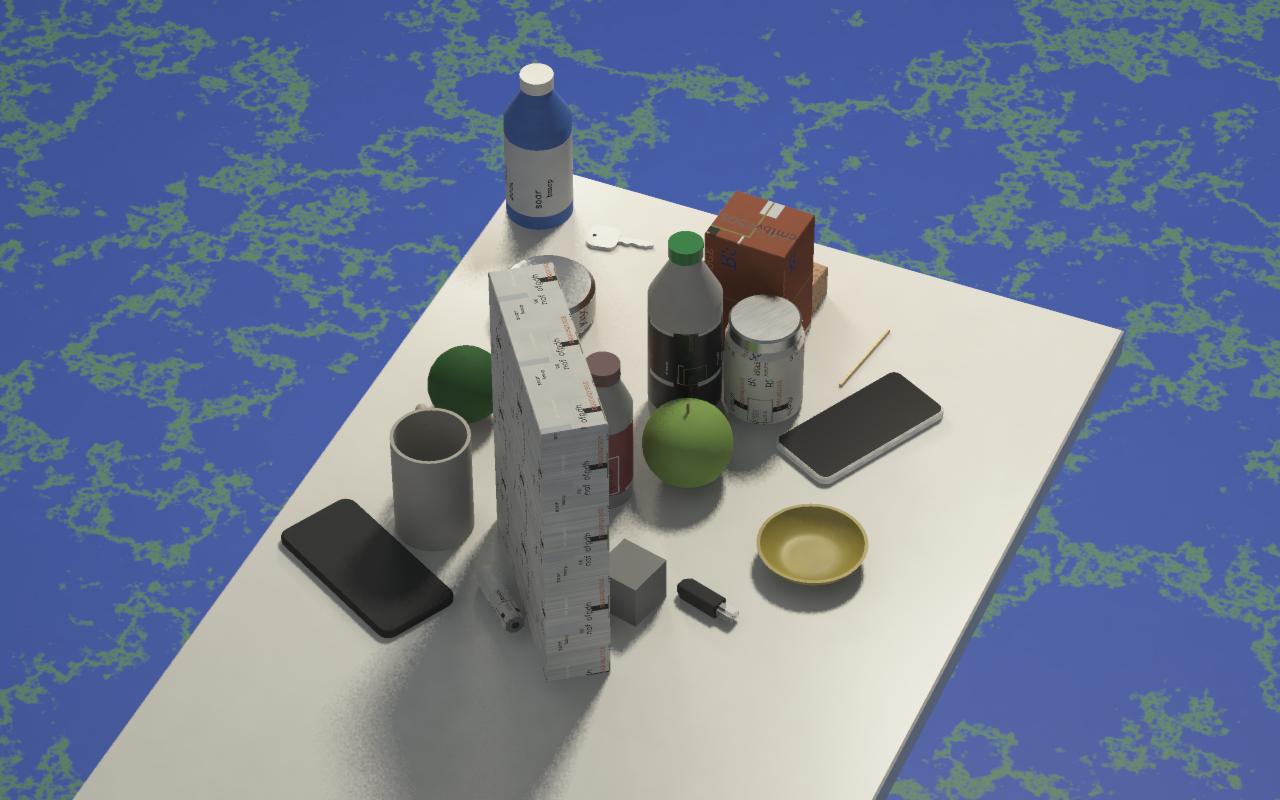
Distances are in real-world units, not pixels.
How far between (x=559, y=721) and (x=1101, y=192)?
173.7 cm

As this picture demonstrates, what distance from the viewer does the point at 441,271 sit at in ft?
15.464

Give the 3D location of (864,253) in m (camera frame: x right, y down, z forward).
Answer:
(0.259, -0.169, 4.735)

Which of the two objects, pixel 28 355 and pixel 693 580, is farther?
pixel 28 355

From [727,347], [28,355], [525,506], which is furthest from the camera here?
[28,355]

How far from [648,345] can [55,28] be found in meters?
1.777

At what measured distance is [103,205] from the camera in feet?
15.749

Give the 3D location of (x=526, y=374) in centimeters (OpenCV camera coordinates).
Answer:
(-8.7, -2.0, 315.7)

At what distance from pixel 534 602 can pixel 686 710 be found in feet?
0.491

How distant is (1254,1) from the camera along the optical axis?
5082 mm

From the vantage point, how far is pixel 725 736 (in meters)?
3.253

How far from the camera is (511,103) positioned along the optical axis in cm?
364.4

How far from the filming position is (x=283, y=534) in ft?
11.181

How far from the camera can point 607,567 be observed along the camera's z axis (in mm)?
3222

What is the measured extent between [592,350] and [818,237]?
3.954ft

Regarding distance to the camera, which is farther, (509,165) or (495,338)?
(509,165)

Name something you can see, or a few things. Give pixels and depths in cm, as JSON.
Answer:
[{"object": "plug", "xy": [706, 600], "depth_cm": 334.3}]

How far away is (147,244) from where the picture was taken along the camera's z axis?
186.98 inches
